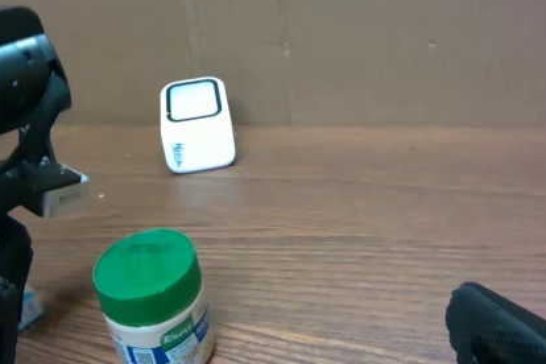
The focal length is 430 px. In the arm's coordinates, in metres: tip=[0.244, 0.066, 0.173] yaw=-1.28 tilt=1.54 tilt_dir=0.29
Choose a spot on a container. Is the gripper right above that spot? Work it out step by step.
Container: at (148, 273)
Spot straight below the gripper: below the image
Offset right in the image ~ -0.073 m
Offset up in the image ~ 0.130 m
Image right, in the arm's axes = (cos(yaw), sin(yaw)) = (cos(-1.28), sin(-1.28)) = (0.287, -0.958)
Image up, in the arm's axes = (-sin(yaw), cos(yaw)) = (0.958, 0.287)
Move = offset right * image right + offset up * image up = -0.073 * (0.287, -0.958) + 0.130 * (0.958, 0.287) = (0.104, 0.107) m
Target = tip + move = (0.244, 0.066) + (0.104, 0.107) = (0.348, 0.173) m
Length of the move = sqrt(0.104**2 + 0.107**2) = 0.149 m
Lined up (within 0.02 m)? 0.149 >= 0.02, so no
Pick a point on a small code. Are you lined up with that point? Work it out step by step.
Small code: at (145, 359)
Spot straight below the gripper: below the image
Offset right in the image ~ -0.078 m
Offset up in the image ~ 0.105 m
Image right, in the arm's axes = (cos(yaw), sin(yaw)) = (cos(-1.28), sin(-1.28)) = (0.287, -0.958)
Image up, in the arm's axes = (-sin(yaw), cos(yaw)) = (0.958, 0.287)
Move = offset right * image right + offset up * image up = -0.078 * (0.287, -0.958) + 0.105 * (0.958, 0.287) = (0.078, 0.105) m
Target = tip + move = (0.244, 0.066) + (0.078, 0.105) = (0.322, 0.171) m
Length of the move = sqrt(0.078**2 + 0.105**2) = 0.131 m
Lined up (within 0.02 m)? 0.131 >= 0.02, so no
